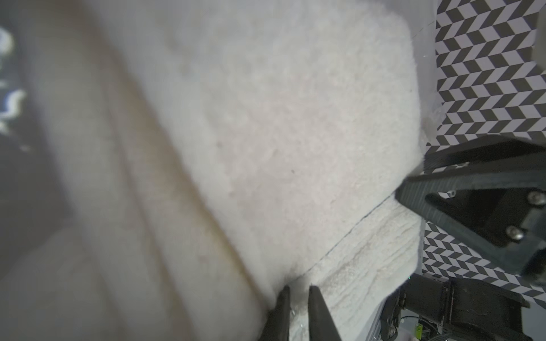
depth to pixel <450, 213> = 11.4 centimetres
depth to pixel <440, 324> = 29.8 centimetres
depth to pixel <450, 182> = 10.5 centimetres
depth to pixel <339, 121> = 7.1 centimetres
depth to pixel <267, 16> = 5.0 centimetres
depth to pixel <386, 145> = 9.6 centimetres
